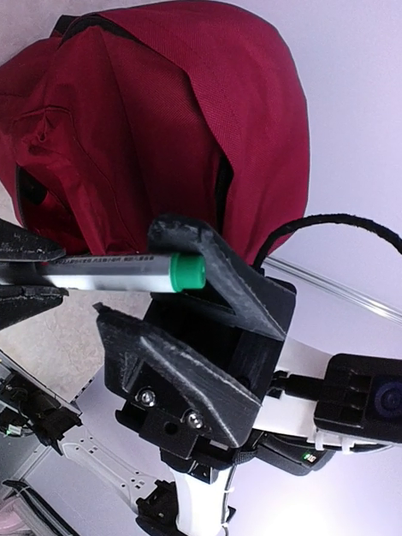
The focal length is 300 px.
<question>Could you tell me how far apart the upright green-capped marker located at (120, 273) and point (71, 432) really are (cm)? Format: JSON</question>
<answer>{"result_cm": 51.5}</answer>
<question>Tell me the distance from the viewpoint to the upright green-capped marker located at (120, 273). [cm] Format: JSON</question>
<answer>{"result_cm": 8.2}</answer>
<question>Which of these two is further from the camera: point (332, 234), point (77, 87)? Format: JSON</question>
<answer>{"result": "point (332, 234)"}</answer>
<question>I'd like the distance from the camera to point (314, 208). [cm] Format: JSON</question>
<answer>{"result_cm": 77.8}</answer>
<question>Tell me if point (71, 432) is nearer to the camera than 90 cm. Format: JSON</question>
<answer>{"result": true}</answer>
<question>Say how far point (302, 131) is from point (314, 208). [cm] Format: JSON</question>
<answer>{"result_cm": 62.1}</answer>
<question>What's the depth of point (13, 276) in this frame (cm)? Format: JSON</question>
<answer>{"result_cm": 8.6}</answer>
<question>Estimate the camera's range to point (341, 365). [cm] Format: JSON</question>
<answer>{"result_cm": 11.2}</answer>
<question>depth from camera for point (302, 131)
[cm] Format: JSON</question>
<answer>{"result_cm": 20.5}</answer>
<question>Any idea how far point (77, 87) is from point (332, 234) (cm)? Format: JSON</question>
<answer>{"result_cm": 76.9}</answer>
